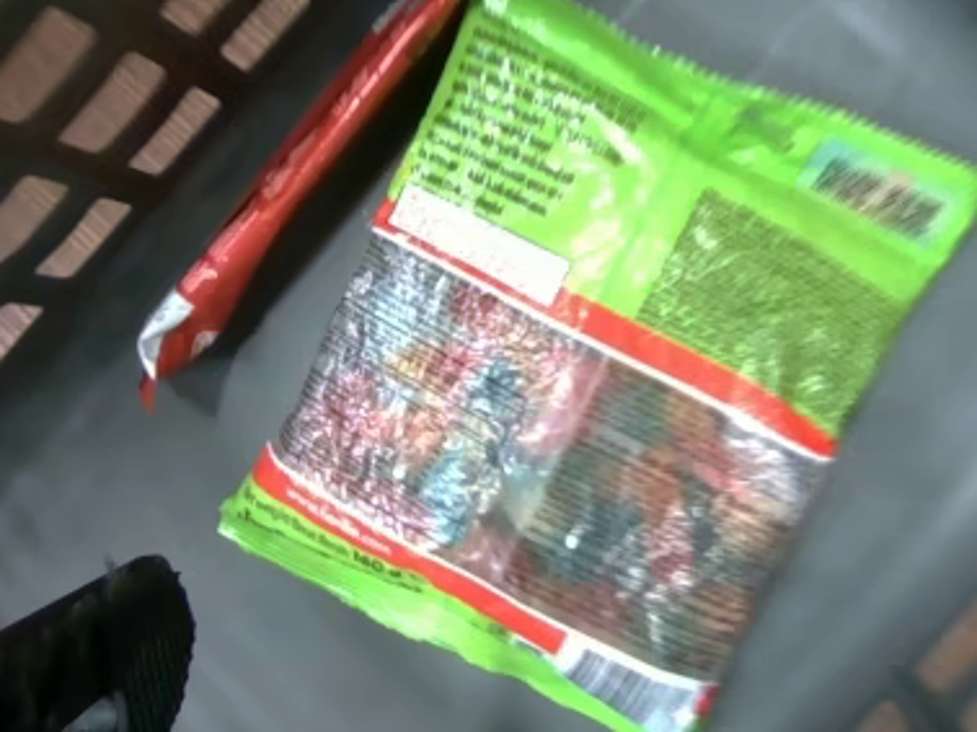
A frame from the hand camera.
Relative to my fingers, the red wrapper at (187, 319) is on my left.
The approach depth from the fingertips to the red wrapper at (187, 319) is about 119 mm.
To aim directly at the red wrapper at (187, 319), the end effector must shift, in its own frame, down.
